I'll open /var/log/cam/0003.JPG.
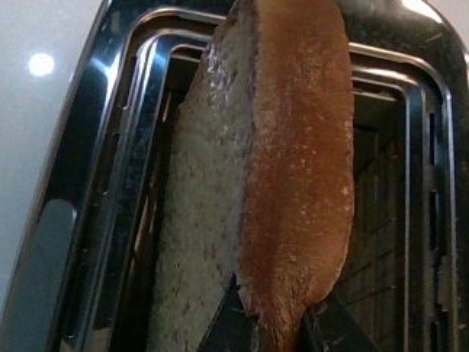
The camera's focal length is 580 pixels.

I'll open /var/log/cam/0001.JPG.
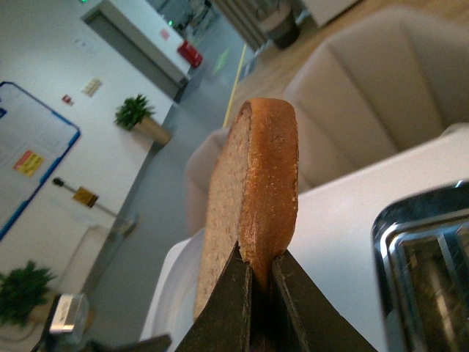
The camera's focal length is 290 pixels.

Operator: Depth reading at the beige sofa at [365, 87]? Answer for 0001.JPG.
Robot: I'd estimate 733 millimeters.
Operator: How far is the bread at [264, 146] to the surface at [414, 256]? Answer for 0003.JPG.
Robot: Around 116 millimeters, point to point.
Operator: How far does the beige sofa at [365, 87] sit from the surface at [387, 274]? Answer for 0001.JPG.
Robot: Estimated: 573 millimeters.
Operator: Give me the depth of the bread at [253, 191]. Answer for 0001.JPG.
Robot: It's roughly 90 millimeters from the lens.
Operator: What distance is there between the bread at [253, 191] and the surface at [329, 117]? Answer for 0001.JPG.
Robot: About 720 millimeters apart.
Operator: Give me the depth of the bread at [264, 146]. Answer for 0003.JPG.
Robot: That's 94 millimeters.
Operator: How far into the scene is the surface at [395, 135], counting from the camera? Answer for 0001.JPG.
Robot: Estimated at 782 millimeters.
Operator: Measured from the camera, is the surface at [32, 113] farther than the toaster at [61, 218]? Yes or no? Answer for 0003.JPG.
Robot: yes
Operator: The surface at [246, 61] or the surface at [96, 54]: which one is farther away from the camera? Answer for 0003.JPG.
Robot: The surface at [96, 54] is further away.
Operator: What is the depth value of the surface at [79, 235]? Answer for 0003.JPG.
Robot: The depth is 175 millimeters.
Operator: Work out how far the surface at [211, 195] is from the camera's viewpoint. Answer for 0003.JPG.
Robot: Close to 117 millimeters.
